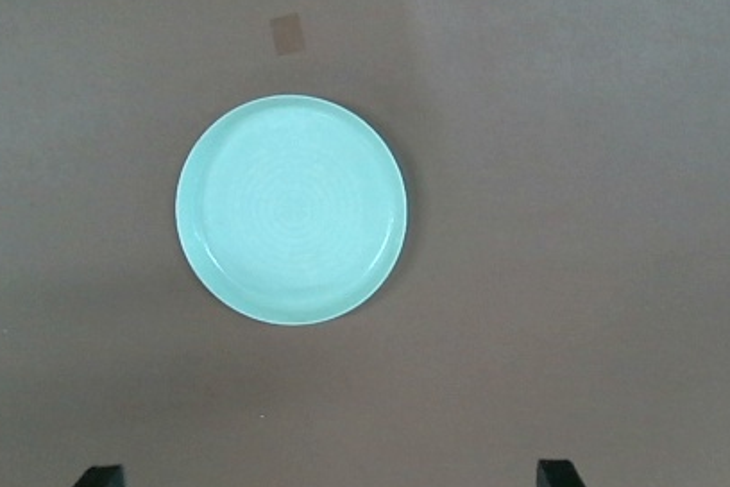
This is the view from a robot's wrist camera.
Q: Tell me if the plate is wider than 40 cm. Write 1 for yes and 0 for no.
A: 0
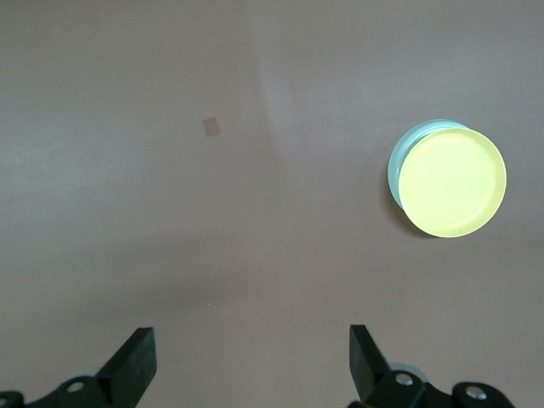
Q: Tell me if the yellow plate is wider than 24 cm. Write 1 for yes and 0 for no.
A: 0
